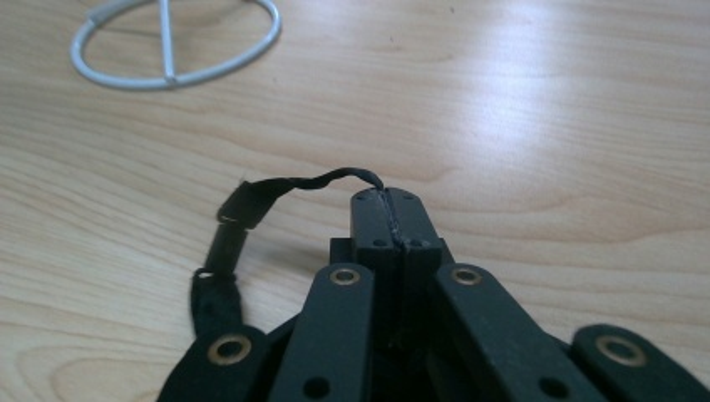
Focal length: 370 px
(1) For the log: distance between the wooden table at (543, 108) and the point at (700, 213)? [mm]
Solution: 83 mm
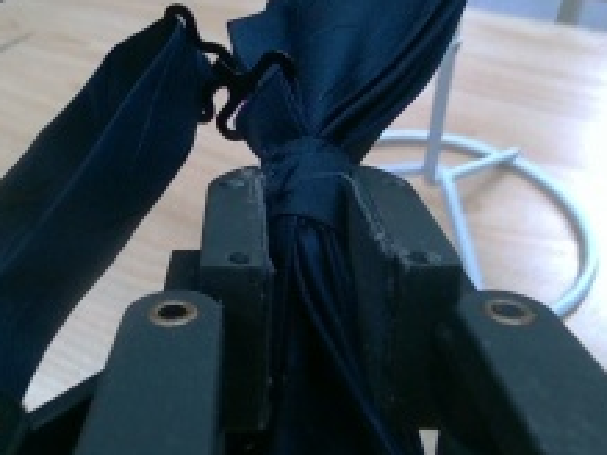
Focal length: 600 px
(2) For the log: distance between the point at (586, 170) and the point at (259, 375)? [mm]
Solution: 287 mm
